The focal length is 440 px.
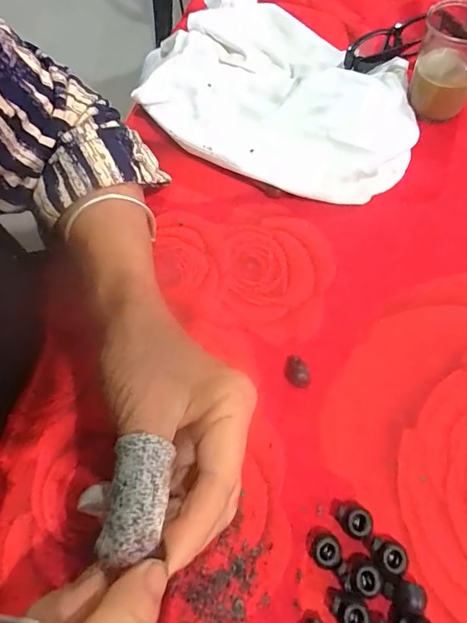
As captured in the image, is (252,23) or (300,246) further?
(252,23)

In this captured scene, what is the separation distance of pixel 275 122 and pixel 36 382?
24.9cm

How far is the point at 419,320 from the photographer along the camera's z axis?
0.28 m

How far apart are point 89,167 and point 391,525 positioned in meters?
0.28

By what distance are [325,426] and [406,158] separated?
21.0cm

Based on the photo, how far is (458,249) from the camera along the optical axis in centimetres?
29.7

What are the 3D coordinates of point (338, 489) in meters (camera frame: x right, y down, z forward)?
(0.059, 0.098, 0.252)

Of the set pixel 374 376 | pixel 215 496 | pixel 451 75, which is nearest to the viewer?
pixel 215 496

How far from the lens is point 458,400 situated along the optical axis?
0.26 m

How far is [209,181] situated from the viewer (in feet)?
1.12

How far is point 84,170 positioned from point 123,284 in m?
0.09

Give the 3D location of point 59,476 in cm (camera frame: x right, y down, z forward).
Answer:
(-9.5, 9.0, 26.9)

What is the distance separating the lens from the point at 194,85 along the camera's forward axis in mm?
348

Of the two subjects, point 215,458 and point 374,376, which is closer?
point 215,458

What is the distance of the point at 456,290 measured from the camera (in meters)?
0.28

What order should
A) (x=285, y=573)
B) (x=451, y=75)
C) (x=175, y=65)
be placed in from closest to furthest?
(x=285, y=573) → (x=451, y=75) → (x=175, y=65)

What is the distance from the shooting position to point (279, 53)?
36.1 cm

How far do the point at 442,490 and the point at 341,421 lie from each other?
6.4 cm

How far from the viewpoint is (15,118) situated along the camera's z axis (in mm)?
250

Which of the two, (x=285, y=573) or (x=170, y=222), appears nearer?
(x=285, y=573)

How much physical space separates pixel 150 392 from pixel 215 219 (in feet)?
0.53

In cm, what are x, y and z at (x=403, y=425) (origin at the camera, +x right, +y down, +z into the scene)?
(10.2, 6.6, 25.9)

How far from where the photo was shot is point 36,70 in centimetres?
26.5
